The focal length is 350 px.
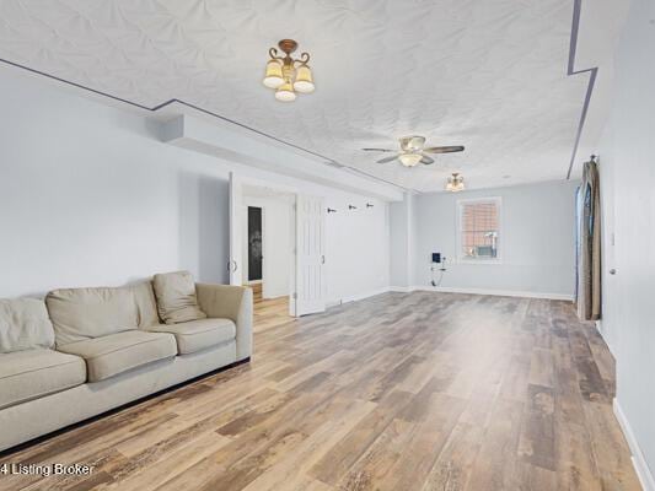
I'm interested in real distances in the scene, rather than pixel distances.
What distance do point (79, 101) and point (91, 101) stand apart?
0.36 ft

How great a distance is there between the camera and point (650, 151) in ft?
5.69

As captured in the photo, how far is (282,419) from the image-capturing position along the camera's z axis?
8.34ft

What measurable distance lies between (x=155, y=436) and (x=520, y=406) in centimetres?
266

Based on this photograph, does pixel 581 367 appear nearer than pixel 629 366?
No

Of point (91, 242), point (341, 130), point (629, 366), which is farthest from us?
point (341, 130)

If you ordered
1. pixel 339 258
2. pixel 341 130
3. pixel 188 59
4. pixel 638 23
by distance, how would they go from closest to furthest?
pixel 638 23, pixel 188 59, pixel 341 130, pixel 339 258

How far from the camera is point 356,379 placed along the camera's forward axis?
326cm

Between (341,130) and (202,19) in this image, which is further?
(341,130)

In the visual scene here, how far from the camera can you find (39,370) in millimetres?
2244

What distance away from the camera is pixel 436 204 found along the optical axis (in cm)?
920

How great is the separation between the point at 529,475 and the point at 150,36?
358 centimetres

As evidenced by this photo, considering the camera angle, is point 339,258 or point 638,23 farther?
point 339,258

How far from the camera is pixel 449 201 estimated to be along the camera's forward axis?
9.03 m

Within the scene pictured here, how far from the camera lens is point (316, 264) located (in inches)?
251

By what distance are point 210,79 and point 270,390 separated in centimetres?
274

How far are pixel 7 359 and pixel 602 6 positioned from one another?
4.32 metres

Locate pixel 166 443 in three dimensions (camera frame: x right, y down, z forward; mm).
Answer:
(-1016, 1254, 2222)

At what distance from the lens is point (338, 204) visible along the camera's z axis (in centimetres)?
737

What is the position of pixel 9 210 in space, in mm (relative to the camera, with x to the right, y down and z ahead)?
(-2651, -292, 2939)

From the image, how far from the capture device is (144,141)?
3.90 metres

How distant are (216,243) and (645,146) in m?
4.26

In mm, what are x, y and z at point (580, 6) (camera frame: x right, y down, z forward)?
(1488, -1405, 2054)
